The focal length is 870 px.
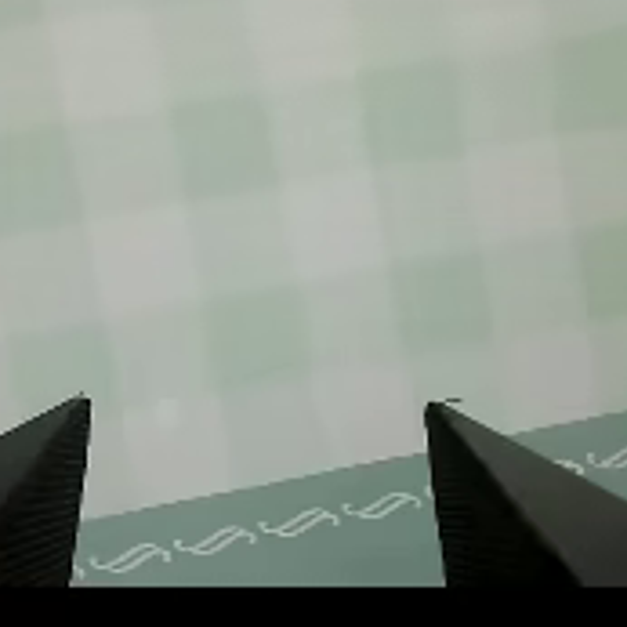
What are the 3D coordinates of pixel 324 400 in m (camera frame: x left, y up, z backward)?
(-0.004, -0.036, -0.358)

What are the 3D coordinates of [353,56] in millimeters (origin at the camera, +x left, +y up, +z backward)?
(-16, 104, -352)

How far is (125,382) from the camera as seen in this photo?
34.7cm

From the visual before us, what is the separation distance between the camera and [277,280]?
353 millimetres

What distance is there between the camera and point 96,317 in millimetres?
344

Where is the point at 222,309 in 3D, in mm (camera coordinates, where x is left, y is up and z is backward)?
(37, 1, -350)

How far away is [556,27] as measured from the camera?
0.363m

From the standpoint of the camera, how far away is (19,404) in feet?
1.119

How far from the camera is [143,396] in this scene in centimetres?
34.8

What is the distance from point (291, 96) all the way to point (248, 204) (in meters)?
0.047

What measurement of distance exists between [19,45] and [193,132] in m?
0.076

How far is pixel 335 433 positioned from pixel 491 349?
7.3cm

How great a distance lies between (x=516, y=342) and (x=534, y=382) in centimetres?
1.9

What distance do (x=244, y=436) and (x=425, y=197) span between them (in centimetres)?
12.3

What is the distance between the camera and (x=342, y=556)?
1.190 ft

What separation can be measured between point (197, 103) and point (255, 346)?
0.100 meters

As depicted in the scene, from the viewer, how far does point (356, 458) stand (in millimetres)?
361

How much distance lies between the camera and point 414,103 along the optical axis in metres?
0.357
